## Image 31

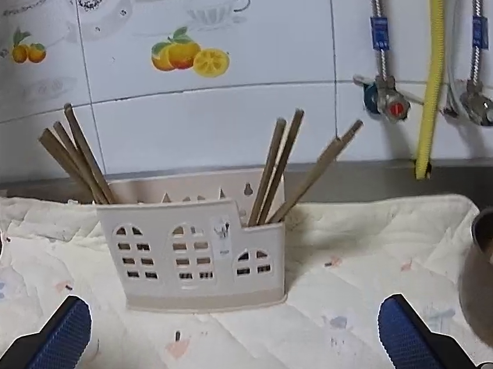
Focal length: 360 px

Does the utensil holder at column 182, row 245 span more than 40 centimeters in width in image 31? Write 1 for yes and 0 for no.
0

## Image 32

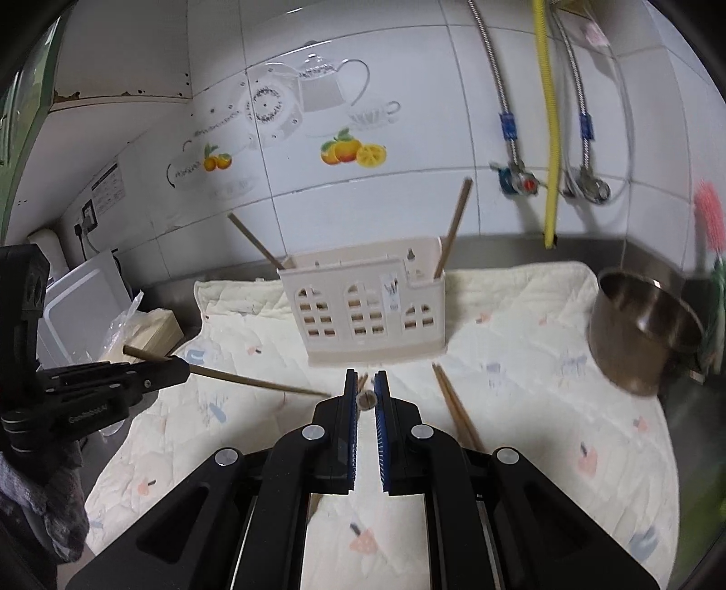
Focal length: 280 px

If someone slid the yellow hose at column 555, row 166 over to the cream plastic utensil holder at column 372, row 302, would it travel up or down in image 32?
down

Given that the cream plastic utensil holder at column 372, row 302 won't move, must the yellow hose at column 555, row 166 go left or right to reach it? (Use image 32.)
left

